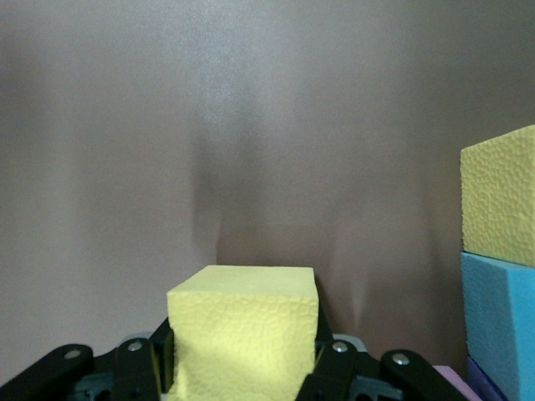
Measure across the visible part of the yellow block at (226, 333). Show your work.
Physical size ≈ 5.4 cm
Endpoints: (174, 333), (316, 333)
Apparent size = 316 - 174 = 142 px
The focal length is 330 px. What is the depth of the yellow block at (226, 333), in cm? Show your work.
Depth = focal length × physical size / apparent size = 330 × 5.4 / 142 = 12.5 cm
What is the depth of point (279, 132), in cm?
19.5
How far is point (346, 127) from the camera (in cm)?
19.2
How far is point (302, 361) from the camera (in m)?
0.120
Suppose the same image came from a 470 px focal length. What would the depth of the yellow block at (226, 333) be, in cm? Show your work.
Depth = focal length × physical size / apparent size = 470 × 5.4 / 142 = 17.9 cm
